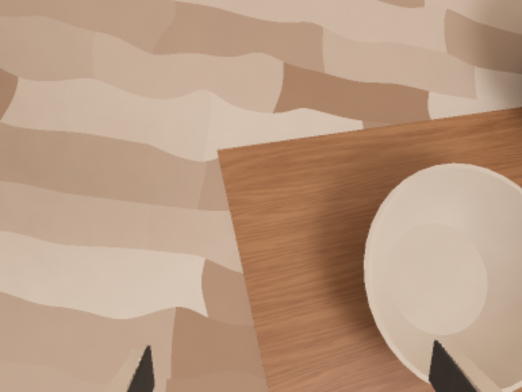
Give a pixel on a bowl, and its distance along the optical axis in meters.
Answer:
(468, 273), 0.273 meters

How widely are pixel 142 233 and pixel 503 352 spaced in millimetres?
240

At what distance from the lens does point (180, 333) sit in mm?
229

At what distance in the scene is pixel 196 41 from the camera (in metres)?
0.28

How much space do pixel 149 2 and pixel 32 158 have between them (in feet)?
0.43

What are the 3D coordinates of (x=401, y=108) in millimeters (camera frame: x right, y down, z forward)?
(103, -64, 301)

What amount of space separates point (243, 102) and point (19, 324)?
19.3 centimetres

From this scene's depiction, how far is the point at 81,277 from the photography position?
22.6 cm

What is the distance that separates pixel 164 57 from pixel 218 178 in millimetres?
90

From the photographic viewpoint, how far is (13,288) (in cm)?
21.8

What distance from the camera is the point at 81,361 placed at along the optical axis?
0.704 feet

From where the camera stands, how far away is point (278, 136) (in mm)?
275

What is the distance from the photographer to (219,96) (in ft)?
0.90

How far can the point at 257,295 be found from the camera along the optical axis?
244mm

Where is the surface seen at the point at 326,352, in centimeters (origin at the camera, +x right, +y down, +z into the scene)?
(4.1, 9.9, 24.3)
